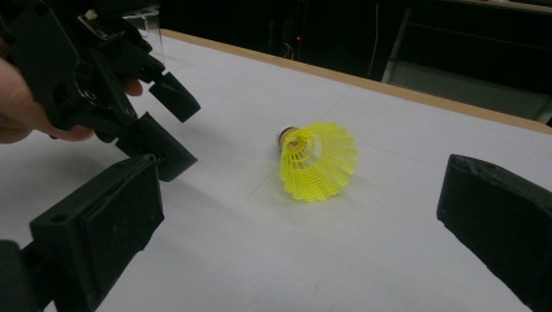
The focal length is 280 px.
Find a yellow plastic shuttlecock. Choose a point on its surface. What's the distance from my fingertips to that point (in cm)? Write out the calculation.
Where the fingertips would meet: pixel (297, 172), depth ≈ 11.2 cm
Yellow plastic shuttlecock: pixel (319, 146), depth ≈ 25.2 cm
Ahead = object depth - fingertip depth = 25.2 - 11.2 = 14.0 cm
Right of the fingertips ≈ 3.0 cm
Down from the fingertips ≈ -1.5 cm
Straight-line distance = √(ahead² + right² + down²) = √(14.0² + 3.0² + (-1.5)²) = 14.4 cm
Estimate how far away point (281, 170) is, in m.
0.23
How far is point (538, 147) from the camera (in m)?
0.33
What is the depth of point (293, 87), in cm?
40.1
